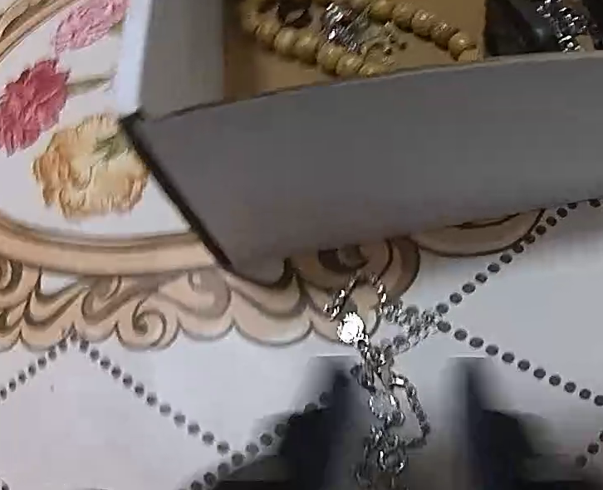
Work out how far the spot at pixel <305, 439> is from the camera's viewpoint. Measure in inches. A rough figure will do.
4 inches.

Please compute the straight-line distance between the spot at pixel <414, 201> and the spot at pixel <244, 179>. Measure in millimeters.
45 millimeters.

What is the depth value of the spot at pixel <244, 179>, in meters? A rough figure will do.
0.11 meters.

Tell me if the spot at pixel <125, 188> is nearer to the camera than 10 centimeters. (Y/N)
N.

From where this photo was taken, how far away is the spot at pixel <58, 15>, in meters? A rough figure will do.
0.21 meters.

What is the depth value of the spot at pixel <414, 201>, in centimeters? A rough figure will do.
13 centimeters.

